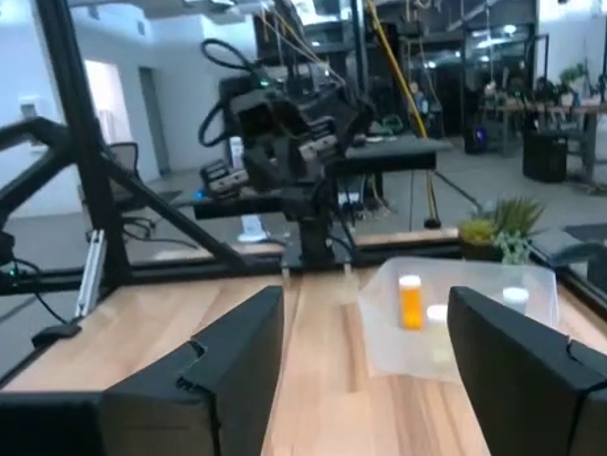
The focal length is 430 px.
Operator: Which is closest to the camera between pixel (x=439, y=131) and pixel (x=432, y=318)?
A) pixel (x=432, y=318) B) pixel (x=439, y=131)
Robot: A
Operator: Is pixel (x=200, y=314) less than 28 centimetres away from where the picture was taken?
A) Yes B) No
Robot: B
Operator: From the camera, how far is pixel (x=544, y=277)?
A) 27.6 centimetres B) 46.1 centimetres
Robot: B
Operator: what is distance of pixel (x=551, y=268) to the camera
A) 62.2 centimetres B) 104.5 centimetres
Robot: A
Operator: Which object lies further away from the lens, pixel (x=574, y=245) or pixel (x=464, y=120)?
A) pixel (x=574, y=245) B) pixel (x=464, y=120)
Robot: B
